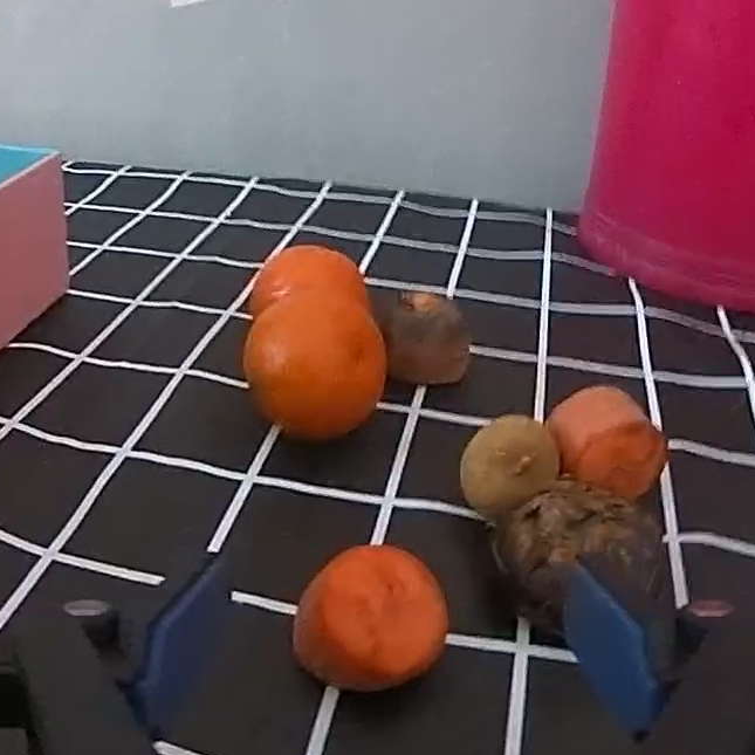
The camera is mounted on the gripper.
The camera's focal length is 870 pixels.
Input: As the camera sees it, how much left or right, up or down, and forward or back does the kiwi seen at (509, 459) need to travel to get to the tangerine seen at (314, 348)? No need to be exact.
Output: Left 51 mm, then up 28 mm, then forward 20 mm
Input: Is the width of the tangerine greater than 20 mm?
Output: Yes
